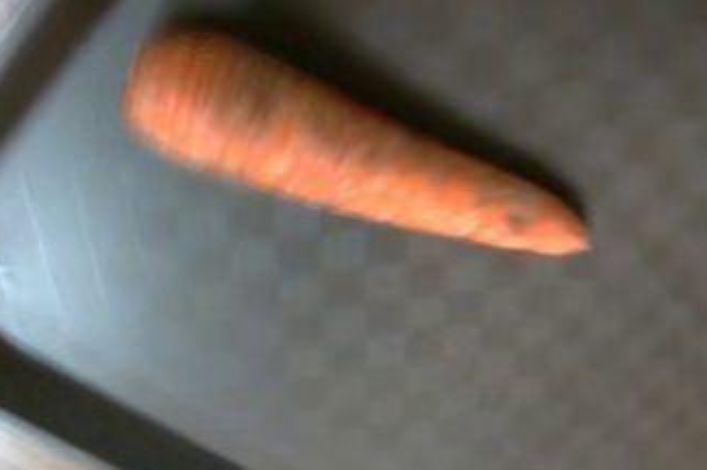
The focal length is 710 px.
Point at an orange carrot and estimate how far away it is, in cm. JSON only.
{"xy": [257, 125], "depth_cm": 15.4}
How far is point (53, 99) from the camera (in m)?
0.169
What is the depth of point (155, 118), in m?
0.152
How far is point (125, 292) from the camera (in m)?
0.199
